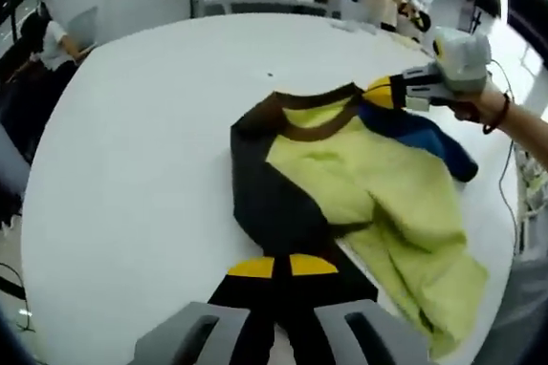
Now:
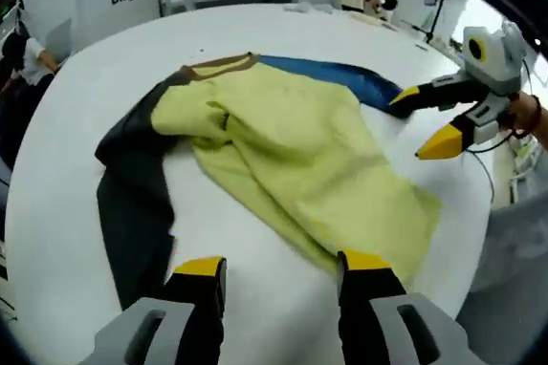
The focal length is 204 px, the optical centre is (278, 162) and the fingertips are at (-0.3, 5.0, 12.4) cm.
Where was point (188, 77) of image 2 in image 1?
[280, 124]
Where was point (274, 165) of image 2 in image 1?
[404, 248]
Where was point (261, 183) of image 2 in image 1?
[395, 263]
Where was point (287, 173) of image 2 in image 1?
[413, 256]
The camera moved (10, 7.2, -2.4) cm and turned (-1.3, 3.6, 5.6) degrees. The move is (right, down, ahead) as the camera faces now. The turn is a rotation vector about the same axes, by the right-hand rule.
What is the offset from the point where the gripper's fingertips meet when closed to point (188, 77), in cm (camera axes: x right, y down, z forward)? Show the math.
In image 1: (280, 124)
Lens distortion: too large to triangulate
Depth ≈ 26.0 cm
Right of the camera ≈ -13.2 cm
Down from the camera ≈ -12.4 cm
Offset = (right, down, depth) - fingertips = (-13.2, -12.4, 26.0) - (-0.3, 5.0, 12.4) = (-12.9, -17.4, 13.6) cm
If I closed now, would that point be between the fingertips? no
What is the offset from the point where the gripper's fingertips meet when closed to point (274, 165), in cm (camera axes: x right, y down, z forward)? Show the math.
In image 1: (404, 248)
Lens distortion: too large to triangulate
Depth ≈ 18.1 cm
Right of the camera = (x - centre x) * depth / focal length = (274 - 278) * 18.1 / 204 = -0.4 cm
Down from the camera = (y - centre y) * depth / focal length = (165 - 162) * 18.1 / 204 = 0.3 cm
Offset = (right, down, depth) - fingertips = (-0.4, 0.3, 18.1) - (-0.3, 5.0, 12.4) = (-0.1, -4.7, 5.7) cm
If I closed now, would that point be between the fingertips? no
